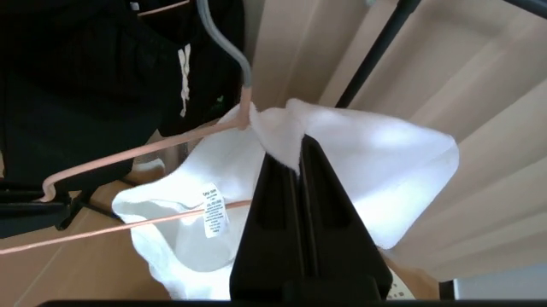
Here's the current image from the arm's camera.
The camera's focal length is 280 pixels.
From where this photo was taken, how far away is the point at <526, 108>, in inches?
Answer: Somewhere near 23.0 in.
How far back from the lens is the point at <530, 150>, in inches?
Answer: Looks like 26.1 in.
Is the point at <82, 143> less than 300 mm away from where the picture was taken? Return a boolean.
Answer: False
